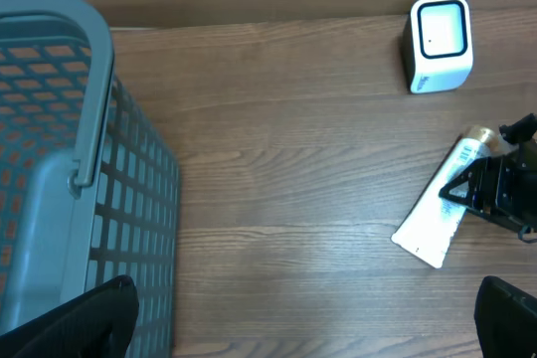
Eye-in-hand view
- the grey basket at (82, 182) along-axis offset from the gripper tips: 13.1 cm
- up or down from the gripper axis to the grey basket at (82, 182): down
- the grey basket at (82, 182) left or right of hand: left
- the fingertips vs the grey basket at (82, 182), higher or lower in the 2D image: lower
